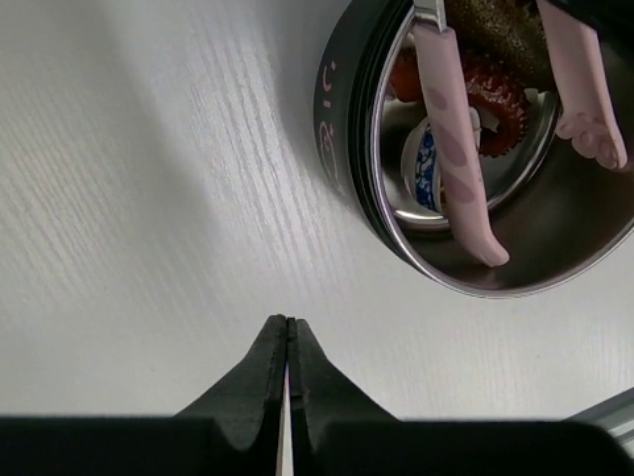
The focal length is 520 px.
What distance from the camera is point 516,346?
0.929 feet

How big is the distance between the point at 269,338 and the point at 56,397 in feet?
0.46

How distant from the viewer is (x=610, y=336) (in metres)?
0.30

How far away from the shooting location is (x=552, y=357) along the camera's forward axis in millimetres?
296

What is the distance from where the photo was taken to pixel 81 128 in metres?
0.18

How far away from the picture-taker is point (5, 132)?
0.17m

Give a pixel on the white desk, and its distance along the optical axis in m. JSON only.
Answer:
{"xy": [71, 208], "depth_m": 0.188}

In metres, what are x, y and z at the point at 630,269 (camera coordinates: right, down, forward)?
(0.174, 0.018, 0.290)

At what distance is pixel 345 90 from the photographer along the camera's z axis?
0.17 metres

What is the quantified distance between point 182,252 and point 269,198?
4.2 centimetres

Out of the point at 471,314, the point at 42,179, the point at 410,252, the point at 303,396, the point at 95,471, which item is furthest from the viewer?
the point at 471,314

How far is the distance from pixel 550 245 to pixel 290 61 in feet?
0.41

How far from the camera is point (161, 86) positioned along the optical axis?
184 millimetres

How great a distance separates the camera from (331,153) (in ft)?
0.60

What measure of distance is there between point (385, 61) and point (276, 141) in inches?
2.70

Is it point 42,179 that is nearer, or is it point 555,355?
point 42,179

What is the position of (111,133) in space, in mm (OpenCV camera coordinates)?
(-74, -37, 184)

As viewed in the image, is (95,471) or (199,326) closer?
(95,471)
